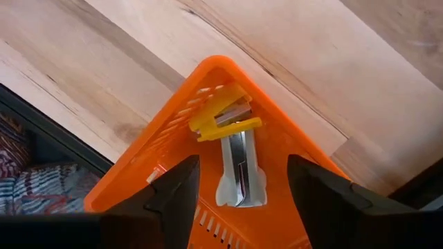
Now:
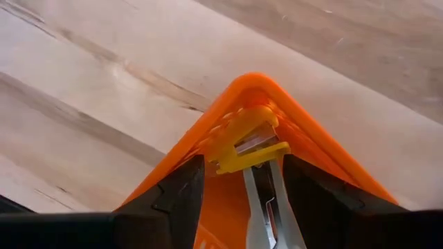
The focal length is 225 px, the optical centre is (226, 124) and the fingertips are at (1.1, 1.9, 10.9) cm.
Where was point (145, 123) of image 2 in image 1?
[142, 19]
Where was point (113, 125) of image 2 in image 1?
[110, 18]
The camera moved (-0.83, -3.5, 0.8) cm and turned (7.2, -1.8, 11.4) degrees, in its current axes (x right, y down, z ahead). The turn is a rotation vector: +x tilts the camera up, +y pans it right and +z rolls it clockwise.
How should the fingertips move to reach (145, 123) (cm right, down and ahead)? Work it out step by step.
In image 1: (142, 19)
Lens distortion: small
With the camera's turn undone = (142, 19) rotated by (-7.2, 1.8, -11.4) degrees = (138, 69)
Shift in y = 69 - 123 = -54 px
Pixels from centre = 69 - 124 = -55 px
Depth = (focal length × move down - pixels from centre × move ahead) / shift = (225 × (-3.5) - (-55) × 0.8) / (-54) = (-787.5 - (-44)) / (-54) = -743.5 / (-54) = 13.8 cm
Right of the camera = (x - centre x) × depth / focal length = (145 - 226) × 13.8 / 225 = -5.0 cm
Down from the camera = (y - centre y) × depth / focal length = (123 - 124) × 13.8 / 225 = -0.1 cm
From the fingertips = (right, down, depth) - fingertips = (-5.0, -0.1, 13.8) - (1.1, 1.9, 10.9) = (-6.1, -2.0, 2.9) cm
Between the fingers? no
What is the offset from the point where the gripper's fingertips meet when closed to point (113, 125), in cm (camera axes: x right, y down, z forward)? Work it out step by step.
In image 1: (110, 18)
Lens distortion: small
With the camera's turn undone = (110, 18) rotated by (-7.2, 1.8, -11.4) degrees = (109, 74)
Shift in y = 74 - 125 = -51 px
Pixels from centre = 74 - 124 = -50 px
Depth = (focal length × move down - pixels from centre × move ahead) / shift = (225 × (-3.5) - (-50) × 0.8) / (-51) = (-787.5 - (-40)) / (-51) = -747.5 / (-51) = 14.7 cm
Right of the camera = (x - centre x) × depth / focal length = (113 - 226) × 14.7 / 225 = -7.4 cm
Down from the camera = (y - centre y) × depth / focal length = (125 - 124) × 14.7 / 225 = 0.1 cm
From the fingertips = (right, down, depth) - fingertips = (-7.4, 0.1, 14.7) - (1.1, 1.9, 10.9) = (-8.5, -1.8, 3.8) cm
Between the fingers? no
